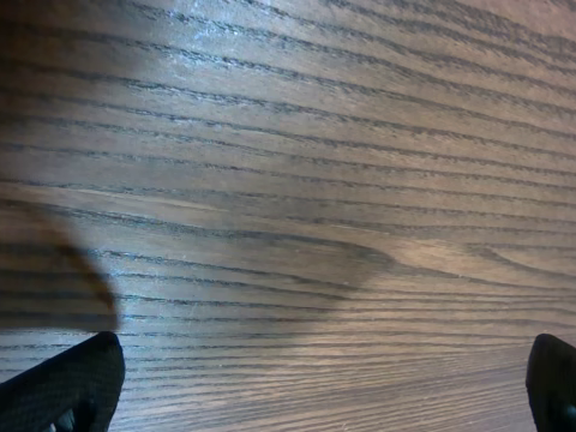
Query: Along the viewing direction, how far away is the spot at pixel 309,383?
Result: 14.5 centimeters
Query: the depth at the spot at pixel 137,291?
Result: 10.1 centimeters
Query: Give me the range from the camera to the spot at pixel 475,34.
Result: 10.7 centimeters
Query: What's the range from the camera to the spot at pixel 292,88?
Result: 9.4 centimeters
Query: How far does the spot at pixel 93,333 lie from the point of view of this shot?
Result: 10.1 centimeters
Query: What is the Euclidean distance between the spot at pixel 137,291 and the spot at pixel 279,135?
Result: 5.3 centimeters
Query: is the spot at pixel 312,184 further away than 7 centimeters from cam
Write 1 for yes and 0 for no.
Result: 1
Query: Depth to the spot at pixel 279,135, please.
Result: 9.8 centimeters
